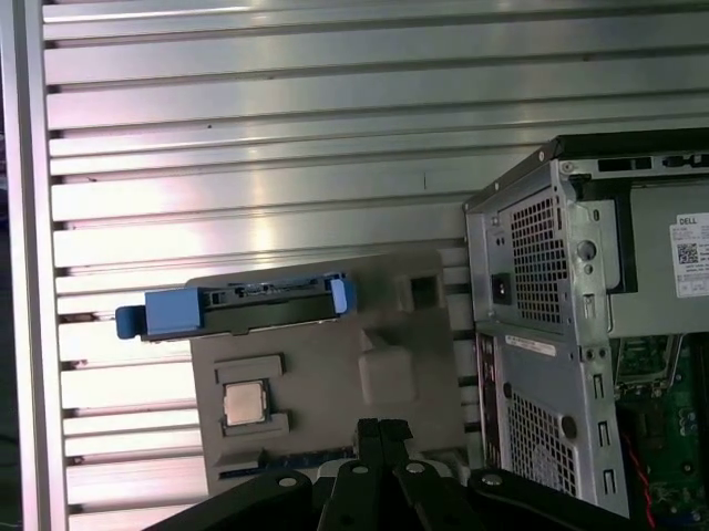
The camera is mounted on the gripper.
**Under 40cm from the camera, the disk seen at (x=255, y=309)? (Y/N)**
Y.

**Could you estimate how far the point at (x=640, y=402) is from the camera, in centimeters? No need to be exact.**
From where the picture was taken, the point at (x=640, y=402) is about 36cm away.

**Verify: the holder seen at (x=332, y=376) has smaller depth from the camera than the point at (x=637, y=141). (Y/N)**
N.

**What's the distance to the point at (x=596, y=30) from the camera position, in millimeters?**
Along the camera's viewing axis, the point at (x=596, y=30) is 394mm out.

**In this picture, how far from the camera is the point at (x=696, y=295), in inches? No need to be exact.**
From the viewpoint of this photo, the point at (x=696, y=295) is 9in away.

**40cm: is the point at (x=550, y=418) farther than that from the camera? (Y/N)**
N.

